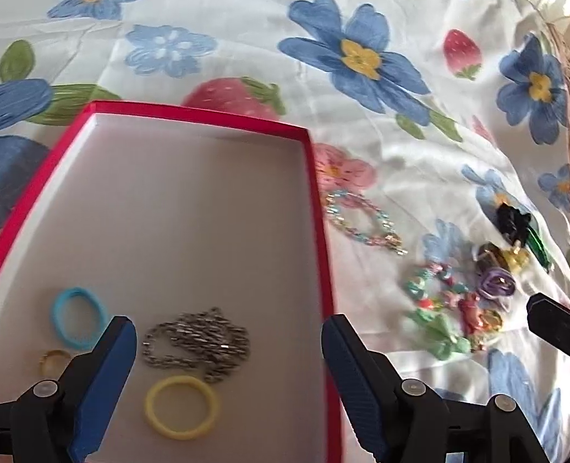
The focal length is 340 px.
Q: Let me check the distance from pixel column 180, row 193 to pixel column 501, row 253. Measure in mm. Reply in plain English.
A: The direct distance between pixel column 180, row 193 and pixel column 501, row 253 works out to 365 mm.
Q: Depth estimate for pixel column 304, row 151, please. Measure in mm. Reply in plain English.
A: The depth of pixel column 304, row 151 is 309 mm.
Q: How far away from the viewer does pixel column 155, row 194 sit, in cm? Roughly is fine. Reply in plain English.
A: The camera is separated from pixel column 155, row 194 by 25 cm.
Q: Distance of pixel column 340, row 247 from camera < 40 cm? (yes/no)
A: Yes.
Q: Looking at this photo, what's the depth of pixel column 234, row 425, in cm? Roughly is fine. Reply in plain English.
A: From the viewpoint of this photo, pixel column 234, row 425 is 16 cm away.
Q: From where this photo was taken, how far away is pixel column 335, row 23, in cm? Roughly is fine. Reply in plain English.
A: The distance between the lens and pixel column 335, row 23 is 49 cm.
